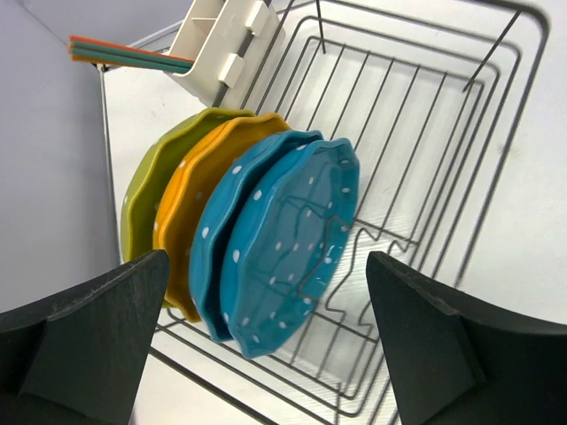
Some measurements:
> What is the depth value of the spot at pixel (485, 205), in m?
Approximately 0.367 m.
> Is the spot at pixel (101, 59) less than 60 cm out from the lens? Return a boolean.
True
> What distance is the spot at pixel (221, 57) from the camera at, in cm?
Approximately 31.8 cm.
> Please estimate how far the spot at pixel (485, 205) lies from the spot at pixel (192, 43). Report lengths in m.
Approximately 0.342 m.
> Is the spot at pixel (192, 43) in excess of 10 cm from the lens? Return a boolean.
True
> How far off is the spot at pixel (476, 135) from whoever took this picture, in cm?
Approximately 38.2 cm.
